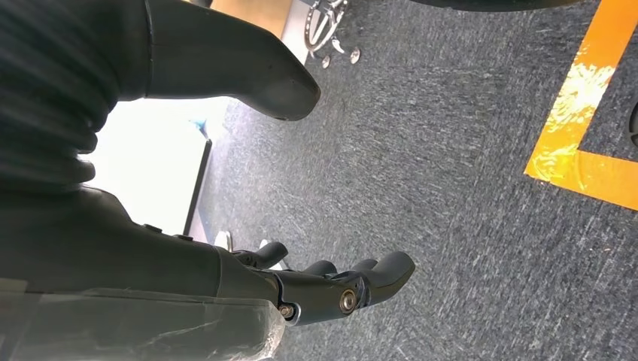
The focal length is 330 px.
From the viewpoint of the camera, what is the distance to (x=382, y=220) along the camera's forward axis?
890mm

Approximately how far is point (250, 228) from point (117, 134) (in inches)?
67.77

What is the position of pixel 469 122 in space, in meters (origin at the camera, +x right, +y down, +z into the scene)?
(0.331, -0.134, 0.702)

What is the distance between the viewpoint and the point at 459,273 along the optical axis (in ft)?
2.19

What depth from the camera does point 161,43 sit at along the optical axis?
0.08 metres

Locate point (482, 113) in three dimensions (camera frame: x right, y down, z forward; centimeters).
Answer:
(34.7, -14.9, 67.7)

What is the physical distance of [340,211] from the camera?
107.3cm

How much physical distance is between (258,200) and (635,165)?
150.6cm

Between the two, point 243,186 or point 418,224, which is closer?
point 418,224

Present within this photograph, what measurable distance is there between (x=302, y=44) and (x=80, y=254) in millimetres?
1489

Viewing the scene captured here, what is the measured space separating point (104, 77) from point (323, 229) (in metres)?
1.09

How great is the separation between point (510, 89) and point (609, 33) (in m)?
0.16

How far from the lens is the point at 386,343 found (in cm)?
80.2

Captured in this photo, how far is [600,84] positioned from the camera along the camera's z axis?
50.9 cm

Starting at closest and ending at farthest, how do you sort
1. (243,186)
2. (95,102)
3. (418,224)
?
(95,102)
(418,224)
(243,186)

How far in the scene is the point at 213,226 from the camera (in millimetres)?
2471

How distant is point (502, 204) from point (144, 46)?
0.67m

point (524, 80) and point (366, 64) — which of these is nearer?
point (524, 80)

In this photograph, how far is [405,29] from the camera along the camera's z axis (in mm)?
926

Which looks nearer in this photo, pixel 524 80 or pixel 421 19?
pixel 524 80

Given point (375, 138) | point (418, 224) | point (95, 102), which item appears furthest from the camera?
point (375, 138)

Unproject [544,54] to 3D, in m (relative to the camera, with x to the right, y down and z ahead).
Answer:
(0.417, -0.239, 0.589)

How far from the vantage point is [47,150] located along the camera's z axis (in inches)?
2.77
